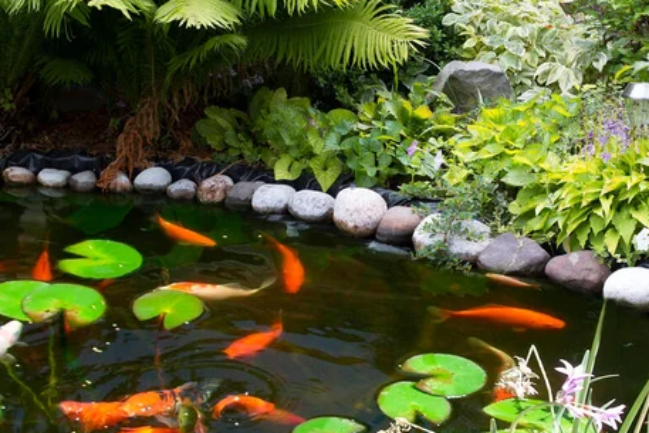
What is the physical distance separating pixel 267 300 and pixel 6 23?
8.97 feet

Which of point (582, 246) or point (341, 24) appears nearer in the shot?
point (582, 246)

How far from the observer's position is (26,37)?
17.2ft

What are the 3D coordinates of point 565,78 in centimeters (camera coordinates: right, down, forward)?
(158, -90, 562)

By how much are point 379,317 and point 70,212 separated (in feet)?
7.21

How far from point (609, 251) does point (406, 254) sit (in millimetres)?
1000

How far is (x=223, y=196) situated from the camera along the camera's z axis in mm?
5166

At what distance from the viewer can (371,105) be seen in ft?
16.8

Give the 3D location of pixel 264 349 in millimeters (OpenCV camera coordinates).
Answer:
(-220, 495, 3221)

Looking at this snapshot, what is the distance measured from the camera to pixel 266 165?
5230mm

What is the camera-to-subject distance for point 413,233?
4.39m

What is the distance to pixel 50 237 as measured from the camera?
446 centimetres

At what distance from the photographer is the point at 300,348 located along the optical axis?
3255 mm

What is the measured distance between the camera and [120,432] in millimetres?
2642

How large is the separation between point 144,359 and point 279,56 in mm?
2535

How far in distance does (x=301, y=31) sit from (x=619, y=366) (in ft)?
9.45

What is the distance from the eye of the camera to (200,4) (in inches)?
180

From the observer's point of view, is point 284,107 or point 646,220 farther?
point 284,107

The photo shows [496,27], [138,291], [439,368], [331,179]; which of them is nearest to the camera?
[439,368]

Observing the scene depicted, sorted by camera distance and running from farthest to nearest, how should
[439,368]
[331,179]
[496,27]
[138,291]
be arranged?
[496,27] → [331,179] → [138,291] → [439,368]

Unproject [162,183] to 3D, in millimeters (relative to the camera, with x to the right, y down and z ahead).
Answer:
(-979, -198, 5301)

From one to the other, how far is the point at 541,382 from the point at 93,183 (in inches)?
131

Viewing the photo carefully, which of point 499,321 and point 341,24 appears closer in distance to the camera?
point 499,321
